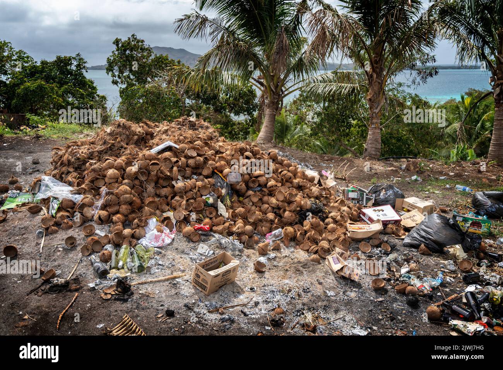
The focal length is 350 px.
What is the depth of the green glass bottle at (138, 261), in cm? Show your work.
Edge pixels: (134, 250), (134, 271)
Actual size ≈ 26.4 cm
Apparent size = 271 − 250 = 21 px
Distance from the camera = focal length × actual size ÷ apparent size = 350 × 26.4 ÷ 21 = 440.0 cm
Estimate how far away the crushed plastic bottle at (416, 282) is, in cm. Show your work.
Edge pixels: (403, 274), (431, 290)
Actual size ≈ 40.6 cm
Apparent size = √((431 − 403)² + (290 − 274)²) = 32 px
Distance from the camera = focal length × actual size ÷ apparent size = 350 × 40.6 ÷ 32 = 444.1 cm
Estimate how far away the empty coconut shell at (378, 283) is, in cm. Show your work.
Edge pixels: (371, 284), (386, 284)
Actual size ≈ 18.1 cm
Apparent size = 386 − 371 = 15 px
Distance from the camera = focal length × actual size ÷ apparent size = 350 × 18.1 ÷ 15 = 422.3 cm
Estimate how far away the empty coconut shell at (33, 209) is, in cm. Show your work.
Edge pixels: (27, 211), (41, 207)
Actual size ≈ 22.5 cm
Apparent size = √((41 − 27)² + (211 − 207)²) = 15 px
Distance from the camera = focal length × actual size ÷ apparent size = 350 × 22.5 ÷ 15 = 525.0 cm
